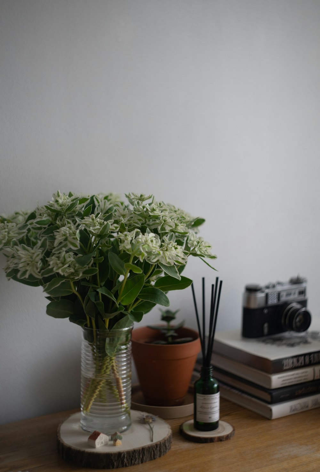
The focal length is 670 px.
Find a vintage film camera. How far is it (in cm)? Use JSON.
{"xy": [276, 308], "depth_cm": 123.0}
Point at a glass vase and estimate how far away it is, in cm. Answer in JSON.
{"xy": [106, 380], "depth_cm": 96.9}
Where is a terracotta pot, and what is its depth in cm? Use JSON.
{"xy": [164, 365], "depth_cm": 106.8}
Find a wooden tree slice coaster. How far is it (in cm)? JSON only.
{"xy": [110, 452], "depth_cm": 92.6}
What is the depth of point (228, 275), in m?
1.309
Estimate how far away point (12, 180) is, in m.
1.069
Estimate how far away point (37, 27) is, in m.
1.071
